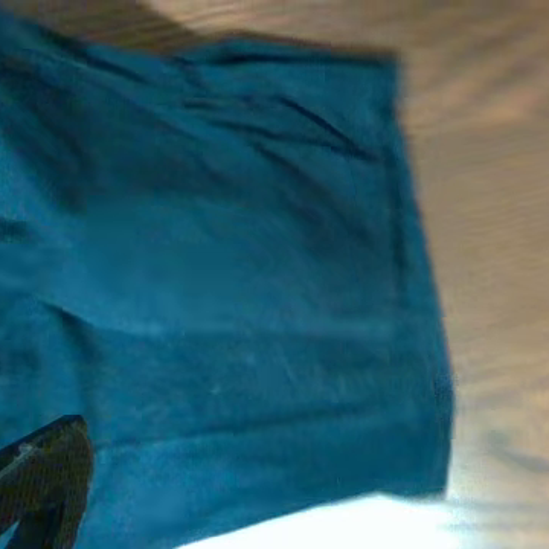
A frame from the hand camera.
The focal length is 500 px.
- hmm, the navy-blue garment seen at (136, 261)... left of my hand or right?
A: right
B: left
- B
- How far forward must the end effector still travel before its fingertips draw even with the navy-blue garment seen at (136, 261)?
A: 82 mm
B: 127 mm
C: 196 mm
D: 304 mm
- C
